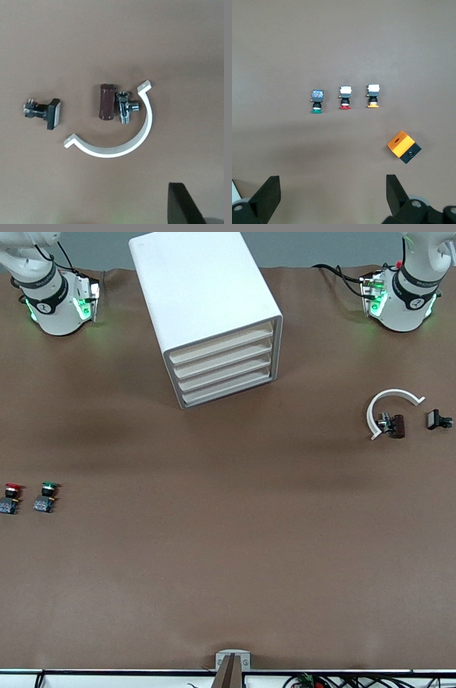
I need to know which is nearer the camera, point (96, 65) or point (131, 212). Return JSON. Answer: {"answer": "point (96, 65)"}
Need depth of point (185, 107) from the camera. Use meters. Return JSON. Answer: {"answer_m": 0.57}
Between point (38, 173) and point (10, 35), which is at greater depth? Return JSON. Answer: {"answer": "point (38, 173)"}
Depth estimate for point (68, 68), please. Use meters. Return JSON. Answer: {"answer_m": 0.52}
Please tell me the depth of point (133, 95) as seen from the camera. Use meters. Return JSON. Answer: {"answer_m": 0.55}
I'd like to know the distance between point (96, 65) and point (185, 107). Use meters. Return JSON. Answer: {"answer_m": 0.19}
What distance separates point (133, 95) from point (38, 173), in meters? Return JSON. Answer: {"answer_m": 0.25}
